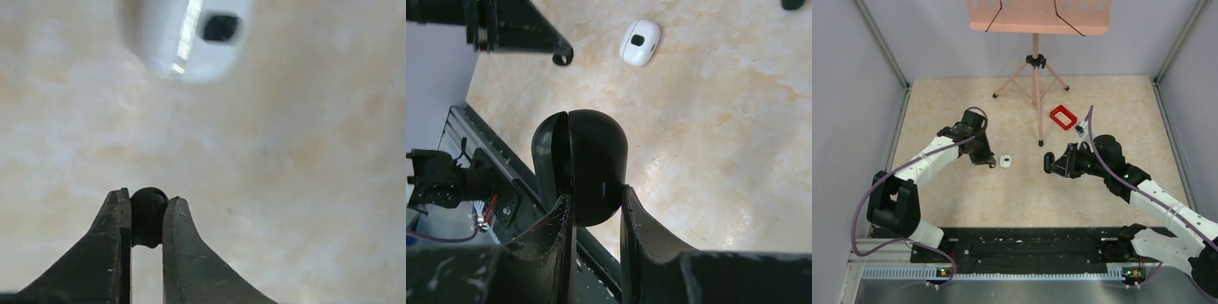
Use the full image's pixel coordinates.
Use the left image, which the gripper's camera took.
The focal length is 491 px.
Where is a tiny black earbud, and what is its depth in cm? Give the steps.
Pixel: (148, 213)
Edge pixels: (149, 188), (149, 247)
Apparent span = 247 - 188 = 59 px
True span ~ 1.8 cm
Depth = focal length * true span / apparent span = 491 * 1.8 / 59 = 15.0 cm
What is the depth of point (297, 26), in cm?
23.5
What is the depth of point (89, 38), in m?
0.202
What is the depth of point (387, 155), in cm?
30.9
